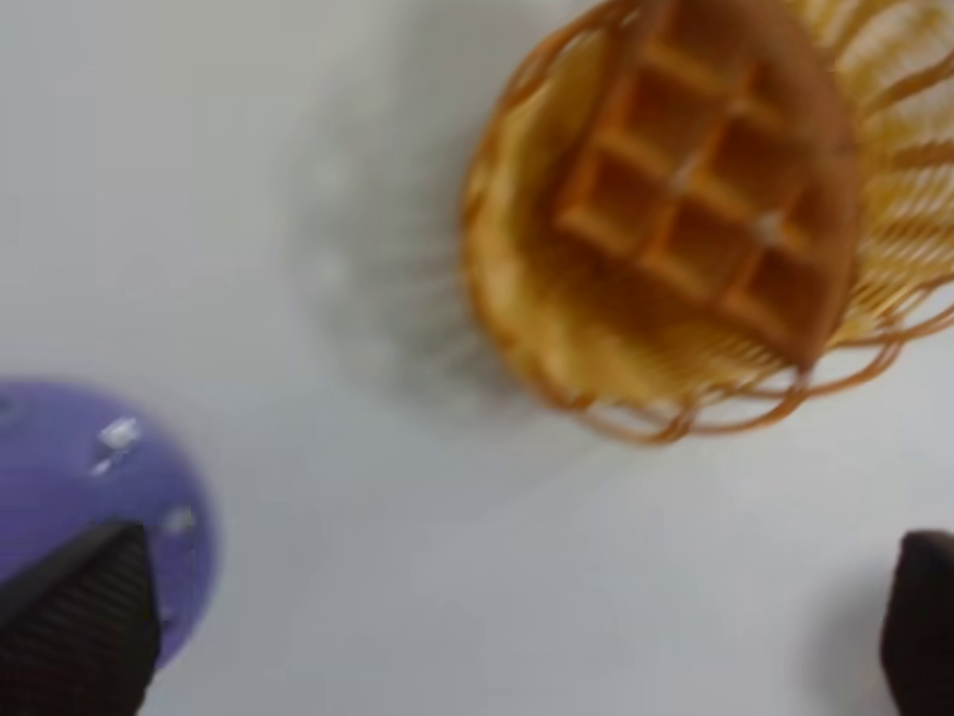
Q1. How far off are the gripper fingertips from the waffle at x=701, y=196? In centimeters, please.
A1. 11.2 cm

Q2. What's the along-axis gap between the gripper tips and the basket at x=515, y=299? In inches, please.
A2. 4.5 in

